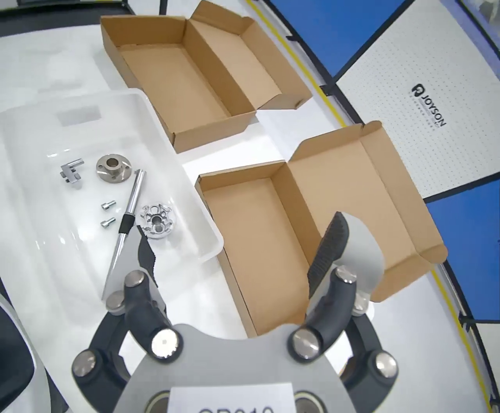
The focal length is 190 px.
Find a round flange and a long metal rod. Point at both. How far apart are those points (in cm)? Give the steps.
Round flange: at (113, 167), depth: about 32.4 cm
Long metal rod: at (130, 203), depth: about 32.7 cm
Offset across the image: about 7.0 cm
Depth offset = 32.7 - 32.4 = 0.3 cm
Distance = sqrt(offset across the image^2 + depth offset^2) = sqrt(7.0^2 + 0.3^2) = 7.0 cm
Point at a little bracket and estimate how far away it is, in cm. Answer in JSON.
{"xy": [71, 172], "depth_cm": 29.8}
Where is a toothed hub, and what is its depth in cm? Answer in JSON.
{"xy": [158, 220], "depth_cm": 33.4}
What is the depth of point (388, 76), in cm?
128.1
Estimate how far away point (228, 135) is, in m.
0.461
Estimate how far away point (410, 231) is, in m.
0.404
